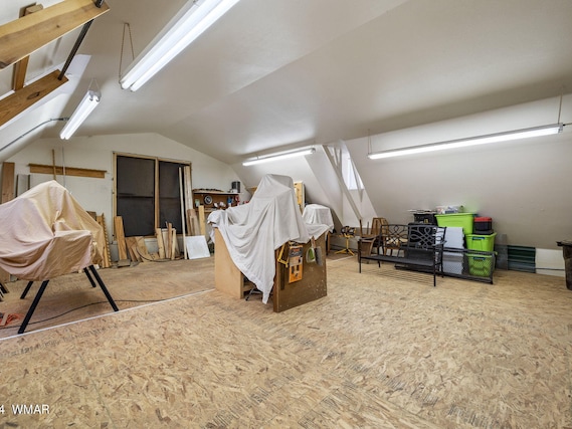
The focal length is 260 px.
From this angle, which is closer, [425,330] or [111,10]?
[111,10]

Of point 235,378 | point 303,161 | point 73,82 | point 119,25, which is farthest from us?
point 303,161

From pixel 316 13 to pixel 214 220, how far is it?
2877mm

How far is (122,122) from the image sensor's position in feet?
17.9

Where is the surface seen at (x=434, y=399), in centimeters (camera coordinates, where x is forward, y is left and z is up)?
(169, -99, -123)

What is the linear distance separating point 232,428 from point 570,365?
2.64m

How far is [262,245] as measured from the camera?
128 inches

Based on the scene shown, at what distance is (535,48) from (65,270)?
5.42 meters

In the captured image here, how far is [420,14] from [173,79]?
126 inches

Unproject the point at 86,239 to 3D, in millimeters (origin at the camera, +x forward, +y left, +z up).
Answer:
(2795, 2145, -272)

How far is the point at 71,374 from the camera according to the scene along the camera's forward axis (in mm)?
1984

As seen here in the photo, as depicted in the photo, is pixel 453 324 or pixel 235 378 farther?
pixel 453 324

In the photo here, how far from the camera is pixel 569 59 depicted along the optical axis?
8.78ft

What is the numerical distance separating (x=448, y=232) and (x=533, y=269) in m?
1.86

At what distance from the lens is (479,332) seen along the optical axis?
2.60m

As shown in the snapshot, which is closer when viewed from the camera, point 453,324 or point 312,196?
point 453,324

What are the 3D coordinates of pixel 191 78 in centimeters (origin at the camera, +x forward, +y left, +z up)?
(376, 137, 198)

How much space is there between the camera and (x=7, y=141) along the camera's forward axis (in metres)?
3.86

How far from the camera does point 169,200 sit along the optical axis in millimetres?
7427

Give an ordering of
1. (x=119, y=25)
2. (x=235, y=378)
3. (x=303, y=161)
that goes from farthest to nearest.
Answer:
(x=303, y=161) > (x=119, y=25) > (x=235, y=378)

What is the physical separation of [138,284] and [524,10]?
19.5 ft

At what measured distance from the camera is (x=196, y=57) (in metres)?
3.20

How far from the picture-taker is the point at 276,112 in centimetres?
480
